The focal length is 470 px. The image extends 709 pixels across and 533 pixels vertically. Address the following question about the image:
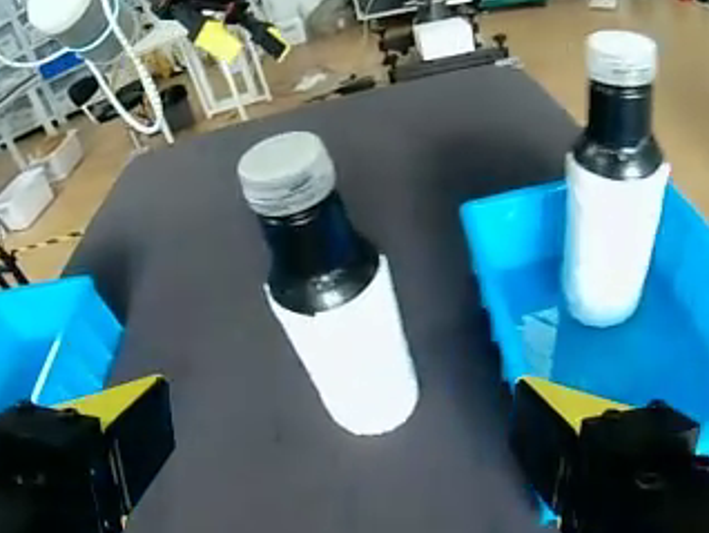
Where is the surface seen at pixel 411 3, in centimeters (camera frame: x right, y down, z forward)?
(40.9, -189.0, 301.1)

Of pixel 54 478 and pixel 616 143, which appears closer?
pixel 54 478

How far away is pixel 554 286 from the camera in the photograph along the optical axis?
349 millimetres

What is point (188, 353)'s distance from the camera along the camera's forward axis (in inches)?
15.44

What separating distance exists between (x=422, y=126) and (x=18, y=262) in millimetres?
2416

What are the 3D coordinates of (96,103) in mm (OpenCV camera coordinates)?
(-1539, -931, 2382)

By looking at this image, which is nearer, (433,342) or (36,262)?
(433,342)

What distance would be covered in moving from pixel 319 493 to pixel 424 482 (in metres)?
0.067

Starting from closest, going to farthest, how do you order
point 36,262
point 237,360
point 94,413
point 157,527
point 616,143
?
point 94,413
point 616,143
point 157,527
point 237,360
point 36,262

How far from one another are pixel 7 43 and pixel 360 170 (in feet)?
15.193

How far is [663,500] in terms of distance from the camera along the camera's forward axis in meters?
0.054

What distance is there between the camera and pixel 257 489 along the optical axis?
288 mm

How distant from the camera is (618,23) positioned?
8.565 ft

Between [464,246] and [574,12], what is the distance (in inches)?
138.52

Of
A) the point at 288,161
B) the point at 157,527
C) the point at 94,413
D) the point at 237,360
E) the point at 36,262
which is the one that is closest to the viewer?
the point at 94,413

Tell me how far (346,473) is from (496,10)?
385.7 cm

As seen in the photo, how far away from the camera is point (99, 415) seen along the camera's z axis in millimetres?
80

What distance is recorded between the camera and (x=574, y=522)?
0.236ft

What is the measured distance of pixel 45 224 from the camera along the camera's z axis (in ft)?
7.580

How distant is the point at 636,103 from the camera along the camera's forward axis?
0.667 ft

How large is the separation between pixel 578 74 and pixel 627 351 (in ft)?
7.929

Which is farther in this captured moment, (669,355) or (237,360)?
(237,360)

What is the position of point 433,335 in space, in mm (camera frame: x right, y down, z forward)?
(60, 53, 354)
